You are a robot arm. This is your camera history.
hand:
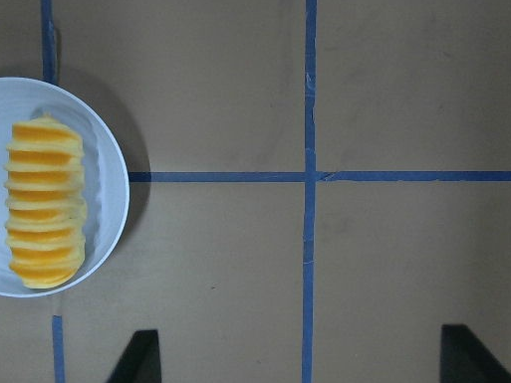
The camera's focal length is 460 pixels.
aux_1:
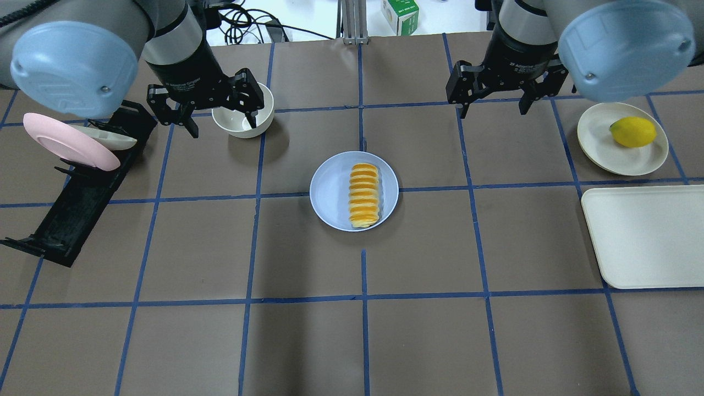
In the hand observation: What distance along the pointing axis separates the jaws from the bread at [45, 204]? 239 millimeters
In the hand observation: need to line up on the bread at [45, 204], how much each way left: 200 millimeters, up: 3 millimeters
